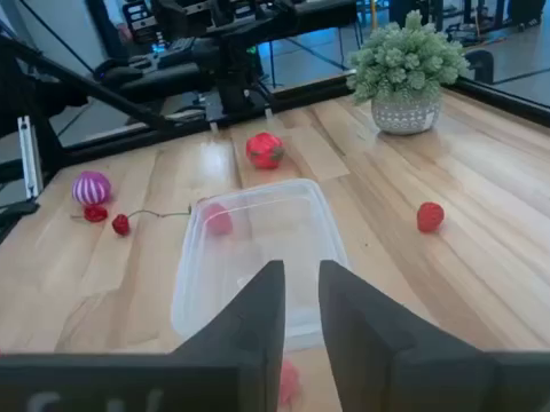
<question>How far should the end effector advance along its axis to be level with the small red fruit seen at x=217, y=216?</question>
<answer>24.5 centimetres.</answer>
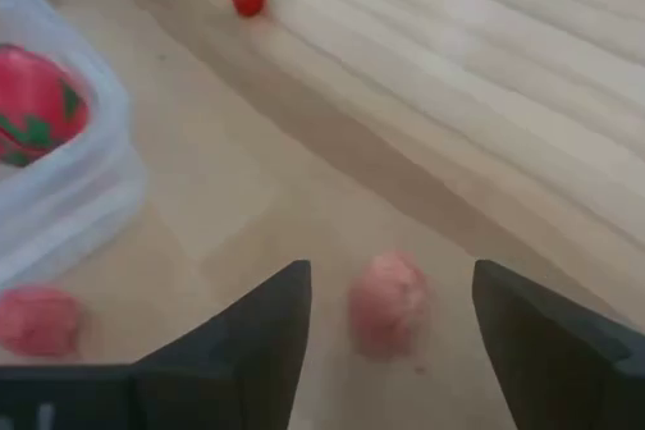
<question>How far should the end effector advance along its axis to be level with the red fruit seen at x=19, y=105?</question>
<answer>7.1 centimetres.</answer>
